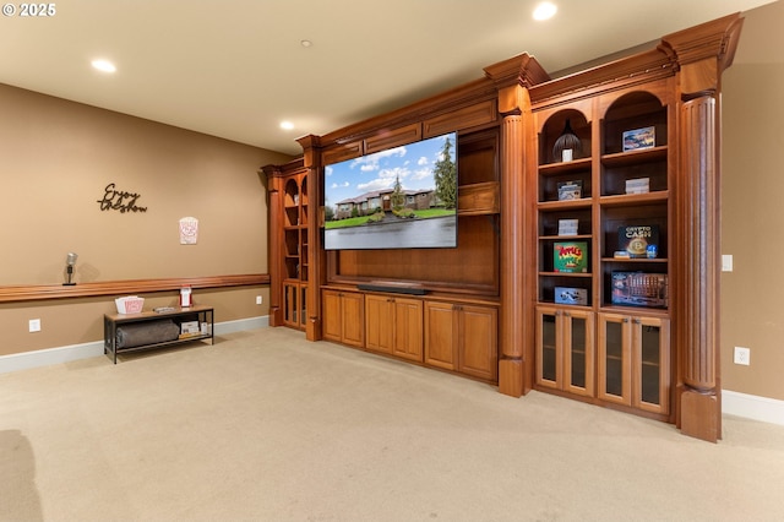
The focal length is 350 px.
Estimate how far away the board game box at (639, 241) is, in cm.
266.8
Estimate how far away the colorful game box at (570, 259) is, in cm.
294.5
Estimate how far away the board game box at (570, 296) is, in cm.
293.6
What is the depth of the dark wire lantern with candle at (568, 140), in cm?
303.3
